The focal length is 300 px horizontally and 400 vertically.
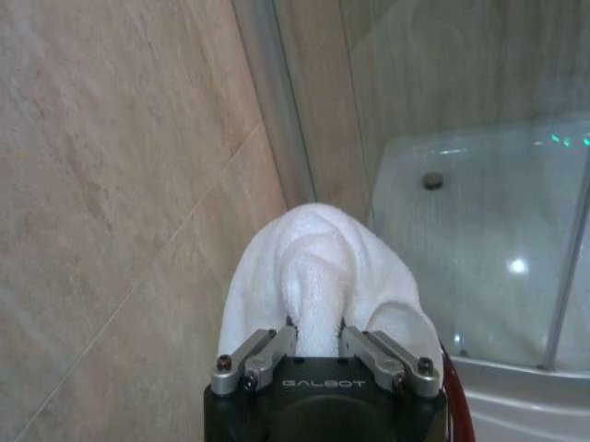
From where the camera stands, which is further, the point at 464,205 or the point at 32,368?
the point at 464,205

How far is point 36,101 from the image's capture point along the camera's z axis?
0.195m

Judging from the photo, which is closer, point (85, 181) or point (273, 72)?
point (85, 181)

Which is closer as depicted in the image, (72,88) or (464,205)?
(72,88)

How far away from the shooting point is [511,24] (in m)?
0.303

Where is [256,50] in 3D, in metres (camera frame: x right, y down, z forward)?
(-0.056, -0.168, 0.377)

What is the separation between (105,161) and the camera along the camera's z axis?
235mm

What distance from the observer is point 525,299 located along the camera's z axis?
434mm

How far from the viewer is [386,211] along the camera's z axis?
454mm

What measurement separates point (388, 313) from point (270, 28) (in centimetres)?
30.1

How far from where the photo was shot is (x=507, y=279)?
428 mm

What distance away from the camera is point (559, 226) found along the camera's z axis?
37.1cm

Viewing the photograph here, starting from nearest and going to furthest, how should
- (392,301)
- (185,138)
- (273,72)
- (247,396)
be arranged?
(247,396)
(392,301)
(185,138)
(273,72)

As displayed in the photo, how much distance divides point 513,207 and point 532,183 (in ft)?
0.101

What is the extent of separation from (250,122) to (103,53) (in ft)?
0.604

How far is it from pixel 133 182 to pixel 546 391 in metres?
0.649

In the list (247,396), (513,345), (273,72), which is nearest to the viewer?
(247,396)

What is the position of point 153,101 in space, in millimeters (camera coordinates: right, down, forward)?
(-134, -86, 270)

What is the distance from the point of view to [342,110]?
1.348 ft

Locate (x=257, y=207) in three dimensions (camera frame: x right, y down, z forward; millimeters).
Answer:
(-59, -20, 413)

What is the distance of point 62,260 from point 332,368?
20.2 centimetres

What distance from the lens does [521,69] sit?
1.034ft

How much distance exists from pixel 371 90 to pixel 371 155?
0.222ft
